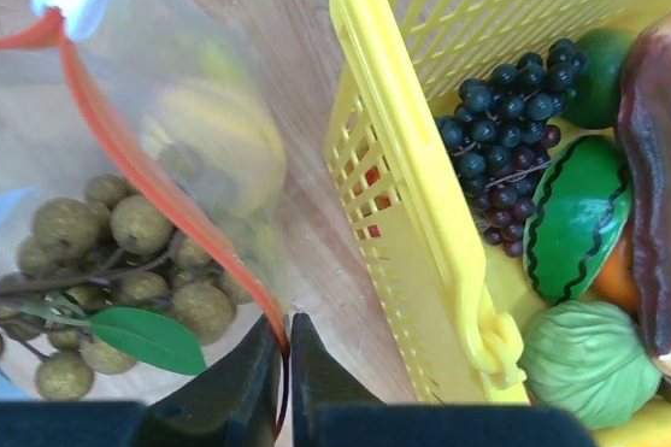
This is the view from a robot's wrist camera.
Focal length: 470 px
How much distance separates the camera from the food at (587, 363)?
34.3 centimetres
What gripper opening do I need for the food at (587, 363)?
8.5 centimetres
